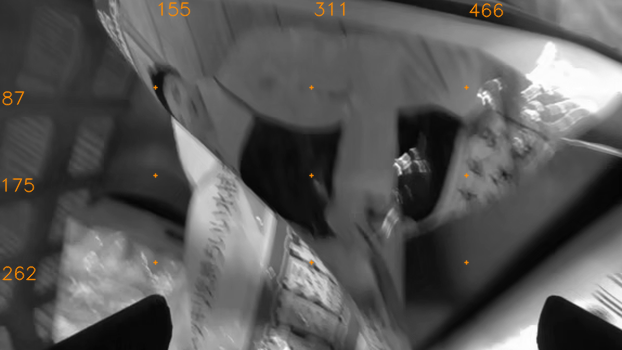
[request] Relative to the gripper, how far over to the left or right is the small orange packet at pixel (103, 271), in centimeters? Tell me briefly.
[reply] 10.0 cm left, approximately.
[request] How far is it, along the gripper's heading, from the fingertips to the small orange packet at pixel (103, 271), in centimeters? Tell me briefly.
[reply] Estimated 4.4 cm.
